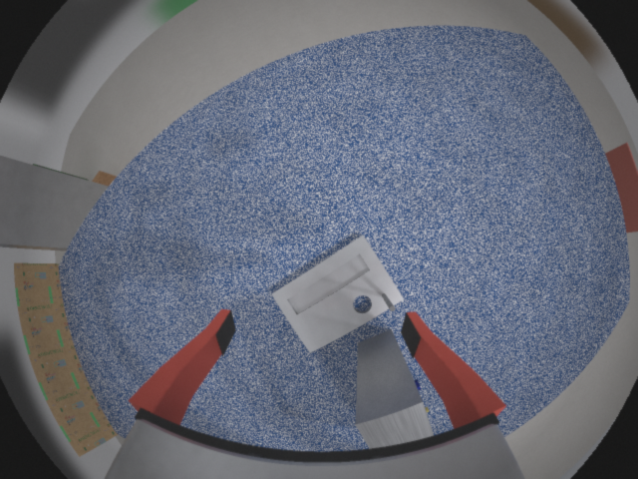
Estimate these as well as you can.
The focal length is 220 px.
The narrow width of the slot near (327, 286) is 0.022 m.
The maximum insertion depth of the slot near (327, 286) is 0.005 m.
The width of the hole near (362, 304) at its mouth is 0.021 m.
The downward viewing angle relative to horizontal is 80°.
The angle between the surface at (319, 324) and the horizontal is 0°.
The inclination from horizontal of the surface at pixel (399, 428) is 0°.
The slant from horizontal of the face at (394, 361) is 90°.
